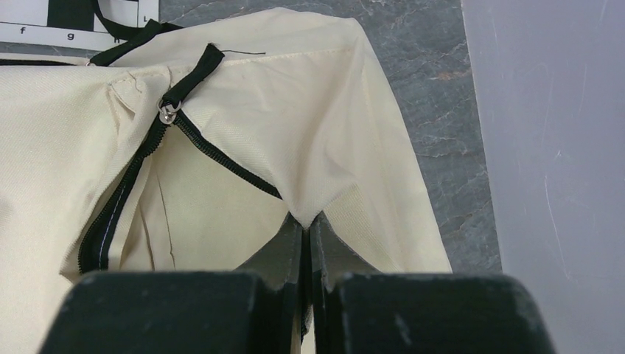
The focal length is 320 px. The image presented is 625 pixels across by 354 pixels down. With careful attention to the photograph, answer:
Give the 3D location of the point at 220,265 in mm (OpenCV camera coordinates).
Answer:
(-70, 67, 247)

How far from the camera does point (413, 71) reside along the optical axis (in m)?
0.40

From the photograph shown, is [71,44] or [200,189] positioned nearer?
[200,189]

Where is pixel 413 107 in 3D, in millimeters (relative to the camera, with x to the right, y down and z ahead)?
(126, -87, 391)

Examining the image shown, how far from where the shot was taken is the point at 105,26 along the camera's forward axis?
0.30m

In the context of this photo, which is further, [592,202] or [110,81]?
[592,202]

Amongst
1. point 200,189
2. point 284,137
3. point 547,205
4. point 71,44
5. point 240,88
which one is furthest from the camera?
point 547,205

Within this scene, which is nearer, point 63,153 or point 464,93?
point 63,153

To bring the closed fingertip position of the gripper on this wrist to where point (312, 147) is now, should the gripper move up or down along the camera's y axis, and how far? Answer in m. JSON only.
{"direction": "up", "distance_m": 0.035}

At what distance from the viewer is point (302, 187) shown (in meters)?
0.16

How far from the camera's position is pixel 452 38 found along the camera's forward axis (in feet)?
1.40

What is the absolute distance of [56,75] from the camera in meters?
0.21

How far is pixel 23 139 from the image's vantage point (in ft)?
0.68

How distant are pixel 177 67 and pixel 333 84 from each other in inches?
4.17

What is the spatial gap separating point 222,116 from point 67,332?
162mm

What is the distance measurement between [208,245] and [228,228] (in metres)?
0.02

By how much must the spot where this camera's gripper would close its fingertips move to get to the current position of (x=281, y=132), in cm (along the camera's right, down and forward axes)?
(-1.5, -4.3, 3.2)

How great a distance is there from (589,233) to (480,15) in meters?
0.32

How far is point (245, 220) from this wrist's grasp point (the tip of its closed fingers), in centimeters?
11.5

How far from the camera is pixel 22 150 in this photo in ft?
0.69

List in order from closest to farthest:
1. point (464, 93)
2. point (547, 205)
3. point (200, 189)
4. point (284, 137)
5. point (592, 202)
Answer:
point (284, 137) < point (200, 189) < point (592, 202) < point (547, 205) < point (464, 93)

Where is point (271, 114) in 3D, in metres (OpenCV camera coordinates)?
(-0.023, -0.038, 0.191)

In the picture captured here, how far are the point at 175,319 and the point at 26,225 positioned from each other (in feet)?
0.83

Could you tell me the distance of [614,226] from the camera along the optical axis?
0.32m

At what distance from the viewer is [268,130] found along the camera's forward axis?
17.8 centimetres

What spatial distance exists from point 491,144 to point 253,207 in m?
0.34

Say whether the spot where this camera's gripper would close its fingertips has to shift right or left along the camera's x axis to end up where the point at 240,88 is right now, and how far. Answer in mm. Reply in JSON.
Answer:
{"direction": "left", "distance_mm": 43}
